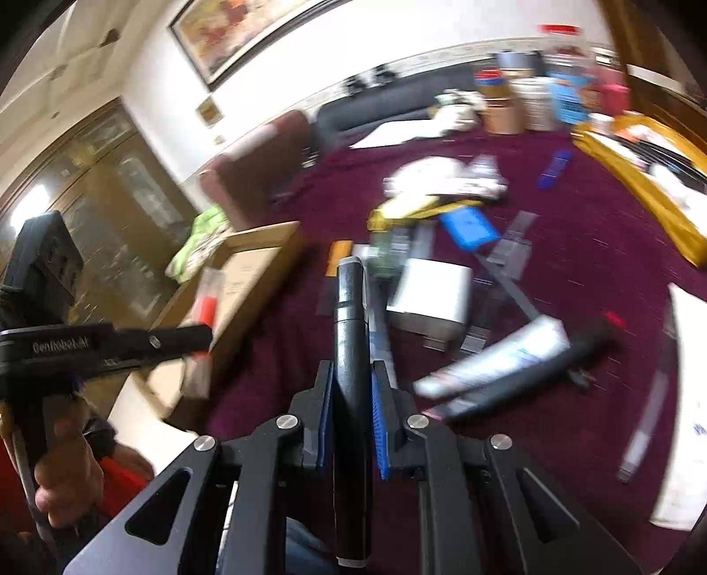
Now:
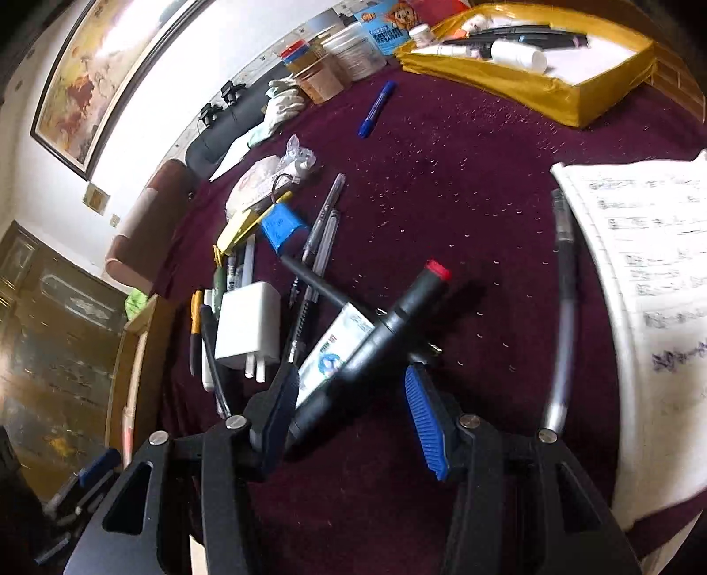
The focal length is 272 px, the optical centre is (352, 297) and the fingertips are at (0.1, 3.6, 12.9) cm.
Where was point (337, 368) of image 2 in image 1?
[532, 362]
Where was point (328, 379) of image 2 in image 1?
[524, 368]
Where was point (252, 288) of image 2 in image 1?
[451, 267]
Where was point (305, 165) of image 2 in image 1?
[503, 188]
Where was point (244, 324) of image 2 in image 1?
[440, 293]
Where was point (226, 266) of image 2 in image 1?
[391, 233]
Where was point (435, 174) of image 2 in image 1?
[597, 250]
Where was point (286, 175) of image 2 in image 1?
[480, 187]
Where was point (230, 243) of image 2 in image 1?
[405, 216]
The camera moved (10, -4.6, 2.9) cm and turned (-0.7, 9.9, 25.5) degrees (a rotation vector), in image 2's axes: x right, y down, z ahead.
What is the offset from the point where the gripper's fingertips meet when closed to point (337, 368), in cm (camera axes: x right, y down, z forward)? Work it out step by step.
Match in image 1: (532, 362)
Lens distortion: too large to triangulate
Depth by eye ≈ 13.4 cm
Right of the camera = (x - centre x) * depth / focal length = (337 - 352) * 13.4 / 272 = -0.7 cm
Down from the camera = (y - centre y) * depth / focal length = (368 - 297) * 13.4 / 272 = 3.5 cm
Offset = (right, down, depth) - fingertips = (-0.7, 3.5, 13.4) - (0.1, 3.6, 12.9) = (-0.8, -0.1, 0.5) cm
Would closing now pinch that exact spot? yes
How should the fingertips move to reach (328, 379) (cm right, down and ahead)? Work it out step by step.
Match in image 1: (524, 368)
Lens distortion: too large to triangulate
Depth by eye ≈ 13.5 cm
Right of the camera ≈ -1.3 cm
Down from the camera ≈ 4.2 cm
Offset = (right, down, depth) - fingertips = (-1.3, 4.2, 13.5) - (0.1, 3.6, 12.9) = (-1.4, 0.6, 0.6) cm
Would closing now pinch that exact spot? yes
